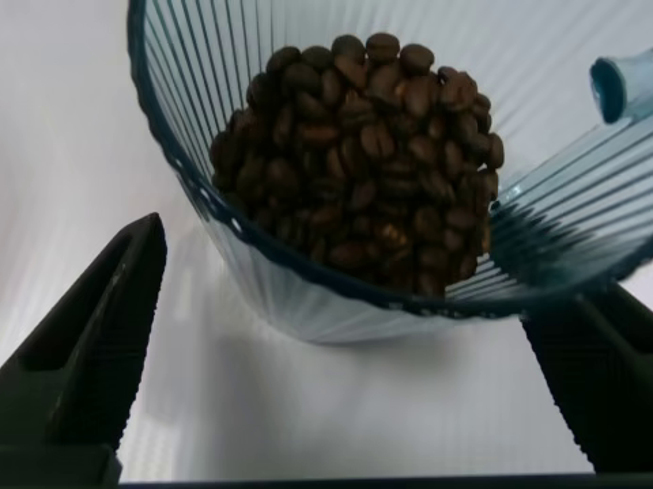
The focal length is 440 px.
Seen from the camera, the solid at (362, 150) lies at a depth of 4.2 in.
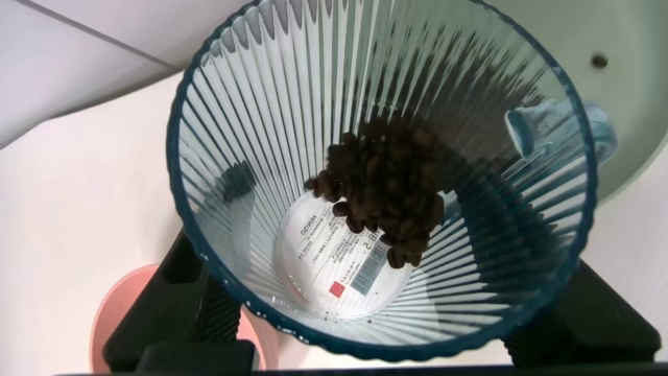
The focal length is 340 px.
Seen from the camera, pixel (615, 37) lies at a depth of 8.7 in.
